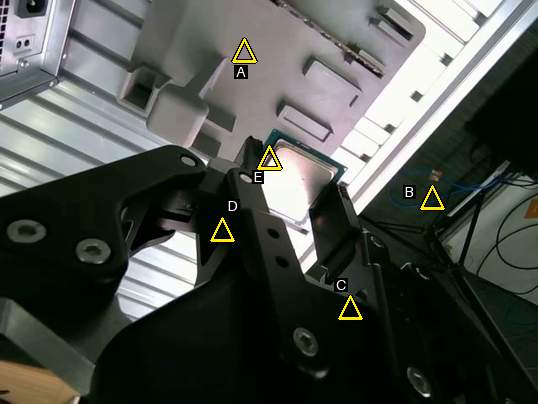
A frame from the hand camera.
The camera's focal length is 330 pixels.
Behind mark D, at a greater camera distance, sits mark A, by 0.195 m.
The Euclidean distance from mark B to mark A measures 1.317 m.
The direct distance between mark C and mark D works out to 0.045 m.
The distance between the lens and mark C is 0.086 m.
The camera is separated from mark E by 0.140 m.
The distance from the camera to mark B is 1.400 m.
